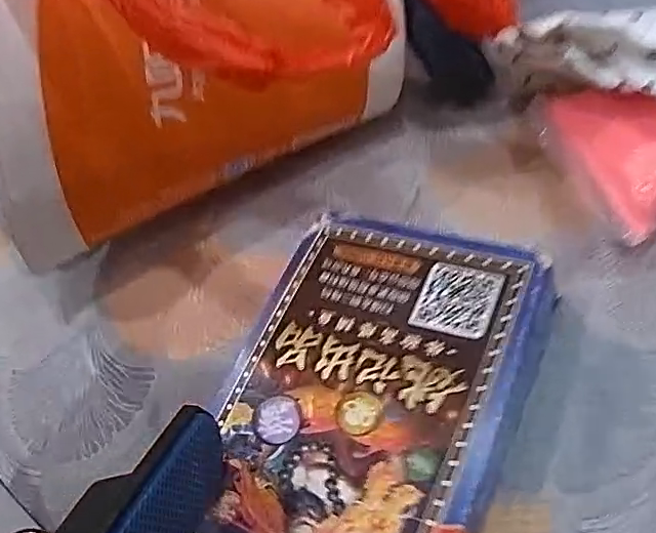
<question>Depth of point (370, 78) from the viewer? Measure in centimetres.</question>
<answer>16.0 cm.</answer>
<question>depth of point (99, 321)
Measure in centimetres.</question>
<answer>18.4 cm.</answer>
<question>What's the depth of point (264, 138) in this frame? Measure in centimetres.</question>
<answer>15.9 cm.</answer>
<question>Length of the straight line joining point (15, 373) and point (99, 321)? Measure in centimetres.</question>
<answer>3.5 cm.</answer>
